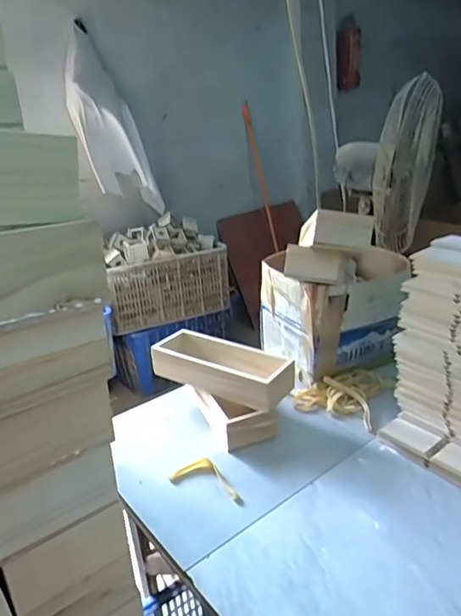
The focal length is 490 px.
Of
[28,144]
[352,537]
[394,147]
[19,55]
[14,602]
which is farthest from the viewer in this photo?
[19,55]

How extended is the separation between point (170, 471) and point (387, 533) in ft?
1.174

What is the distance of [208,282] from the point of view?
2.260 metres

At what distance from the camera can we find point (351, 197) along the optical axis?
1.695 meters

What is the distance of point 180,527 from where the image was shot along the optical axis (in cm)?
70.9

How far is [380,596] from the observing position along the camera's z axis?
23.66 inches

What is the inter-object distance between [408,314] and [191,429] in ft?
1.493

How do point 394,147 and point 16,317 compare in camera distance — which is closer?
point 16,317

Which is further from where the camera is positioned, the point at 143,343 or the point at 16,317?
the point at 143,343

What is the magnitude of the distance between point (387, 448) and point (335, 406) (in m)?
0.143

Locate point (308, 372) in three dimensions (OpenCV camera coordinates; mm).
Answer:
(165, 138, 1031)

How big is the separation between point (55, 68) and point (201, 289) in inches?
46.32

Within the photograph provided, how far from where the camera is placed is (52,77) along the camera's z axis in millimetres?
2172

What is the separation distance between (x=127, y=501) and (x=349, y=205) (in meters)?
1.295

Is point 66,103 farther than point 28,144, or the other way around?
point 66,103

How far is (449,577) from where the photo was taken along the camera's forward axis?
0.617 metres

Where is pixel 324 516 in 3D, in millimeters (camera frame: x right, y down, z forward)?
(139, 310, 723)

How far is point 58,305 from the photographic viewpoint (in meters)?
0.331

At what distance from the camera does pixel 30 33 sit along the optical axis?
205.9 centimetres

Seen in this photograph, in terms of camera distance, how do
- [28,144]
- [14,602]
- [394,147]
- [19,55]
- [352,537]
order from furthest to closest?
[19,55] → [394,147] → [352,537] → [14,602] → [28,144]

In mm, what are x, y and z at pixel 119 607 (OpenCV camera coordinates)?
(-111, 297, 483)

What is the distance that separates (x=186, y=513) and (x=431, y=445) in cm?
41.7

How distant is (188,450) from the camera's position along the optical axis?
886 mm
